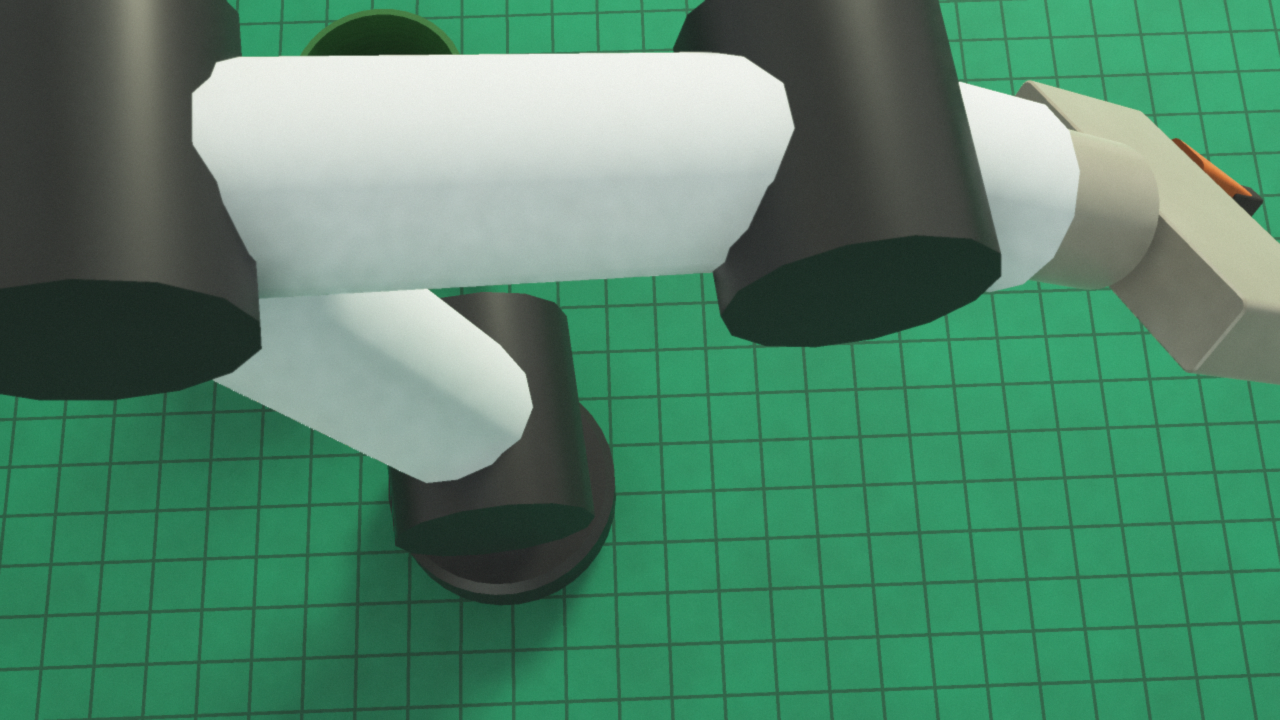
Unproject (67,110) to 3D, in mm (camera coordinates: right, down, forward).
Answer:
(-127, -55, 333)

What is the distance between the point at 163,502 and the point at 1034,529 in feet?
1.360

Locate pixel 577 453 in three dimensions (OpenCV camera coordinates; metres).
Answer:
(-0.024, 0.037, 0.587)

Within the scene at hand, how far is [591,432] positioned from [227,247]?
355mm

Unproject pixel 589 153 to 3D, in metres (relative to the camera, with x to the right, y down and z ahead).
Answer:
(-0.013, -0.052, 0.378)

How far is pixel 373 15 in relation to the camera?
67.8 centimetres

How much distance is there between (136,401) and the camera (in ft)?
2.404

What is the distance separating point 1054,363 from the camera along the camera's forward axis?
0.740 meters

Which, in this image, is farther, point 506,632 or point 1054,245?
point 506,632

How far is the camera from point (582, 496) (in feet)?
1.903

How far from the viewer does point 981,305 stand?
2.459 ft

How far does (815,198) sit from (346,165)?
4.68 inches

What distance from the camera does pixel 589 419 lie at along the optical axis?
27.36 inches

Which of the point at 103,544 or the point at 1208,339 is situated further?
the point at 103,544

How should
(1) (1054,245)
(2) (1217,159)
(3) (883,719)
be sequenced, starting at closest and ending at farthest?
(1) (1054,245) < (3) (883,719) < (2) (1217,159)

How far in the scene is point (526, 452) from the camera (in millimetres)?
567

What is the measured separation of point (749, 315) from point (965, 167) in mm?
71

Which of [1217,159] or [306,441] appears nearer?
[306,441]

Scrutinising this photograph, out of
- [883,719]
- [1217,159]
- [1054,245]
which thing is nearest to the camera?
[1054,245]

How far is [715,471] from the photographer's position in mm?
721

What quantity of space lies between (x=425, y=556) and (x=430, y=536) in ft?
0.298

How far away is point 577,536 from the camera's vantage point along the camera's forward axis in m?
0.675

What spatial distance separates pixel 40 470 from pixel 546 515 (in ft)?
0.947
